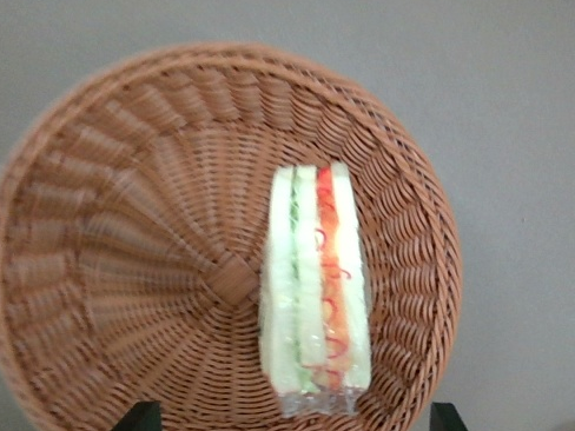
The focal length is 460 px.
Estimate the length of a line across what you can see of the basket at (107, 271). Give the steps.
Physical size ≈ 29.0 cm
Opposite edges: (12, 157), (433, 392)
Apparent size = sqrt((433 - 12)^2 + (392 - 157)^2) = 482 px
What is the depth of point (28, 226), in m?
0.281
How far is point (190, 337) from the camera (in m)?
0.322
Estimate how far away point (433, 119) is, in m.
0.328
